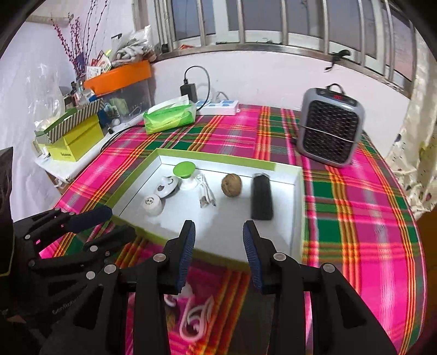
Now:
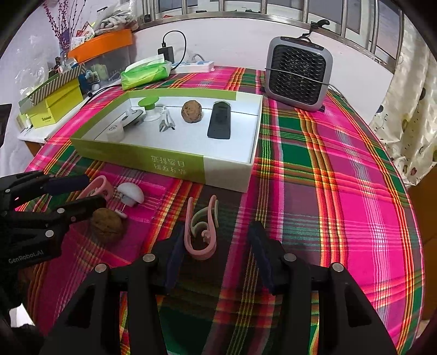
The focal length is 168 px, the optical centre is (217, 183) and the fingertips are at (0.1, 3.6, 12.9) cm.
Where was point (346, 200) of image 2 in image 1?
[366, 272]
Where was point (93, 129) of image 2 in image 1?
[126, 195]
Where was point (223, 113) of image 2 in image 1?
[265, 190]
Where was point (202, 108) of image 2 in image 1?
[242, 180]
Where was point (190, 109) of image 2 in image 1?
[232, 187]
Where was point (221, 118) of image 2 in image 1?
[262, 196]
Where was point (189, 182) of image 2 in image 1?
[238, 273]
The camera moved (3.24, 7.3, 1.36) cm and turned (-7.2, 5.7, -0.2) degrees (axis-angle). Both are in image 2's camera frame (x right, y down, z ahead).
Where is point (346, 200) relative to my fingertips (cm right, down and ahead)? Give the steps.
In image 1: (366, 272)
Lens distortion: too large to triangulate
Estimated depth ~ 14.0 cm
Right of the camera ~ 13.8 cm
Down from the camera ~ 1.9 cm
Offset = (right, down, depth) - fingertips = (13.8, 1.9, 14.0) - (0.1, 3.6, 12.9) = (13.7, -1.7, 1.1) cm
Between the fingers? no
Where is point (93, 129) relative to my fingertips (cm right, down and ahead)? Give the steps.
In image 1: (126, 195)
Lens distortion: too large to triangulate
Estimated depth ~ 19.9 cm
Right of the camera ~ -19.2 cm
Down from the camera ~ -8.3 cm
Offset = (right, down, depth) - fingertips = (-19.2, -8.3, 19.9) - (0.1, 3.6, 12.9) = (-19.3, -11.9, 7.0) cm
Between the fingers? no
